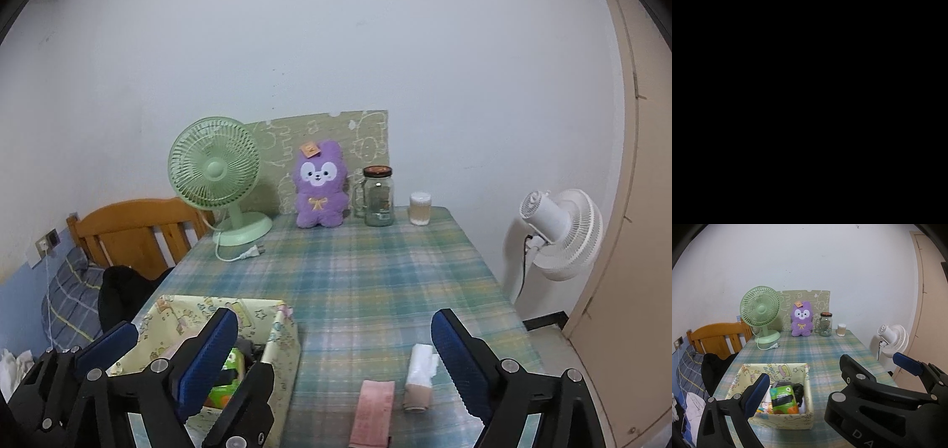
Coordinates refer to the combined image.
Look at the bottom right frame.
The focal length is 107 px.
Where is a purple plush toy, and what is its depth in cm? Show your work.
Pixel: (801, 321)
Edge pixels: (791, 318), (812, 318)
Apparent span = 812 - 791 = 21 px
Physical span ≈ 13.2 cm
Distance from the camera = focal length · physical span / apparent span = 107 · 13.2 / 21 = 67.3 cm
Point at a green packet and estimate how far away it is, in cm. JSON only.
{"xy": [783, 398], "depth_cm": 20.6}
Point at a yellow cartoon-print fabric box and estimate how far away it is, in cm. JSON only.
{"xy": [782, 372], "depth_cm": 28.5}
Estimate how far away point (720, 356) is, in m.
0.732
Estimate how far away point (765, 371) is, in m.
0.279
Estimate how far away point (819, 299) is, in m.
0.661
